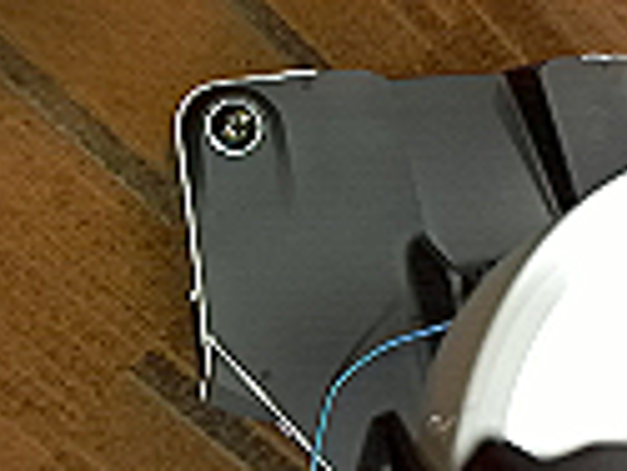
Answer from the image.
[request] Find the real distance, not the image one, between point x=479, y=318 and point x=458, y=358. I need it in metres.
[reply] Around 0.012 metres, point to point.
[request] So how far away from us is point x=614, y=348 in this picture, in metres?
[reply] That's 0.130 metres.
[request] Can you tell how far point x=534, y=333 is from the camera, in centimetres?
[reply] About 11.4 centimetres from the camera.
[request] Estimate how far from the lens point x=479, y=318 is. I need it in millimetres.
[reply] Roughly 118 millimetres.
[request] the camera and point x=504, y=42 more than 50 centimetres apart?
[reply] yes
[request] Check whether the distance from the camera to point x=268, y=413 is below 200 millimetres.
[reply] no
